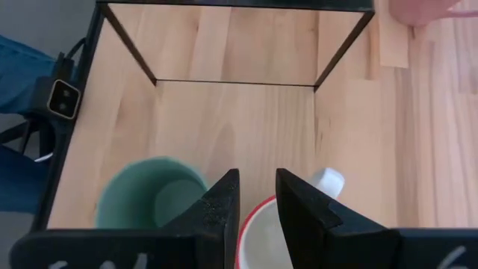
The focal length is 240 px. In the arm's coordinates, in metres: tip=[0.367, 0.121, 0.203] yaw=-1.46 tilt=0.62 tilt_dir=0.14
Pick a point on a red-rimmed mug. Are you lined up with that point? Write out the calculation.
Red-rimmed mug: pixel (263, 252)
Spot straight below the gripper: (249, 192)
Gap right in the image ≈ 0.006 m
Gap up in the image ≈ -0.045 m
Image right, in the arm's axes = (cos(yaw), sin(yaw)) = (cos(-1.46), sin(-1.46)) = (0.111, -0.994)
Image up, in the arm's axes = (-sin(yaw), cos(yaw)) = (0.994, 0.111)
Move = gap right × image right + gap up × image up = 0.006 × (0.111, -0.994) + (-0.045) × (0.994, 0.111) = (-0.044, -0.011) m
Goal = tip + move = (0.367, 0.121) + (-0.044, -0.011) = (0.323, 0.110) m
Distance to move = √((-0.044)² + (-0.011)²) = 0.045 m
Lined up (within 0.02 m)? 0.045 ≥ 0.02, so no
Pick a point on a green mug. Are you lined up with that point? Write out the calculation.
Green mug: pixel (154, 189)
Spot straight below the gripper: (249, 192)
Gap right in the image ≈ -0.099 m
Gap up in the image ≈ 0.001 m
Image right, in the arm's axes = (cos(yaw), sin(yaw)) = (cos(-1.46), sin(-1.46)) = (0.111, -0.994)
Image up, in the arm's axes = (-sin(yaw), cos(yaw)) = (0.994, 0.111)
Move = gap right × image right + gap up × image up = -0.099 × (0.111, -0.994) + 0.001 × (0.994, 0.111) = (-0.010, 0.099) m
Goal = tip + move = (0.367, 0.121) + (-0.010, 0.099) = (0.357, 0.220) m
Distance to move = √((-0.010)² + 0.099²) = 0.100 m
Lined up (within 0.02 m)? 0.100 ≥ 0.02, so no
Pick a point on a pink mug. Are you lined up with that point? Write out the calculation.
Pink mug: pixel (414, 12)
Spot straight below the gripper: (249, 192)
Gap right in the image ≈ 0.241 m
Gap up in the image ≈ 0.256 m
Image right, in the arm's axes = (cos(yaw), sin(yaw)) = (cos(-1.46), sin(-1.46)) = (0.111, -0.994)
Image up, in the arm's axes = (-sin(yaw), cos(yaw)) = (0.994, 0.111)
Move = gap right × image right + gap up × image up = 0.241 × (0.111, -0.994) + 0.256 × (0.994, 0.111) = (0.281, -0.211) m
Goal = tip + move = (0.367, 0.121) + (0.281, -0.211) = (0.648, -0.090) m
Distance to move = √(0.281² + (-0.211)²) = 0.351 m
Lined up (within 0.02 m)? 0.351 ≥ 0.02, so no
